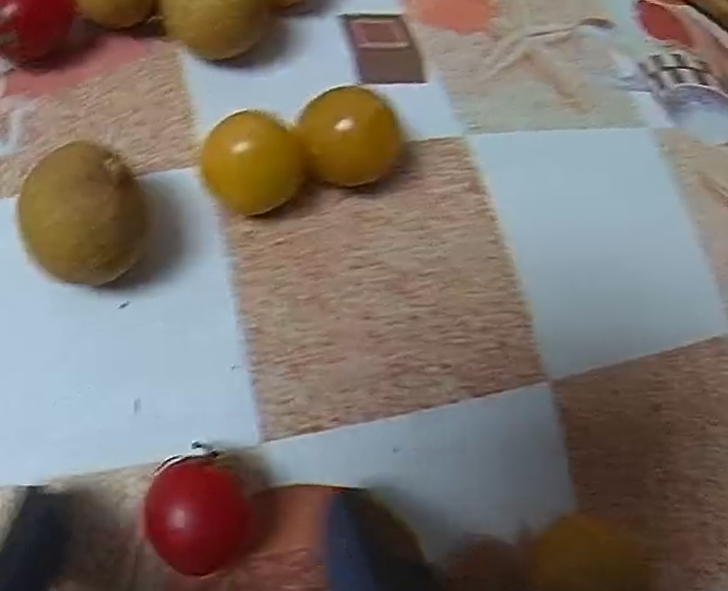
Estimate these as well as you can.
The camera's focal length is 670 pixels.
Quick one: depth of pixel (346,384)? Approximately 138 mm.
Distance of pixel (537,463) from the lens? Its depth is about 143 mm.
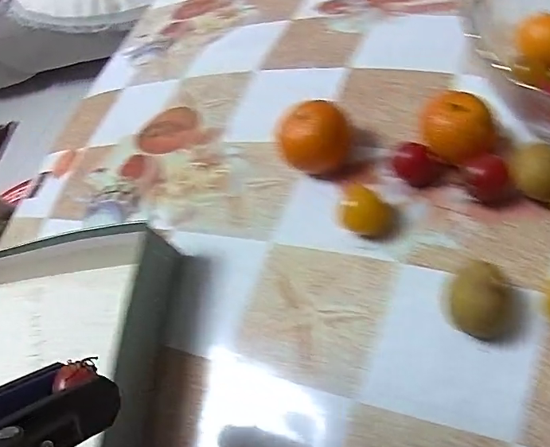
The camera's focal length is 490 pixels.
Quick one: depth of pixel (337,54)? Approximately 310 mm.
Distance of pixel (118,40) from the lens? Its depth is about 1293 mm.
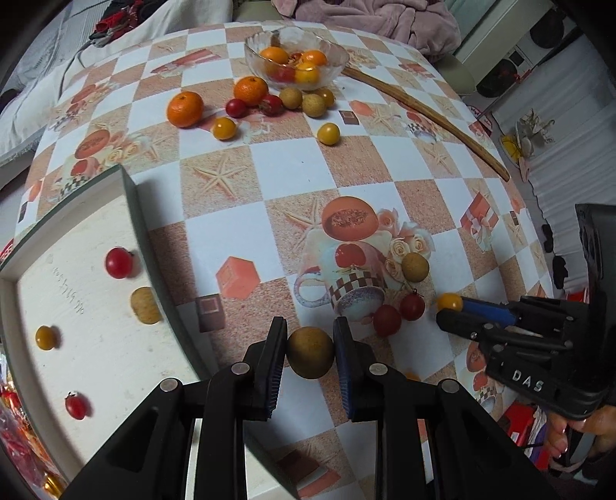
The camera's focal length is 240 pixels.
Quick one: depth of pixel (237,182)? Approximately 186 mm.
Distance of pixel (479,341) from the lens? Its depth is about 123 mm.
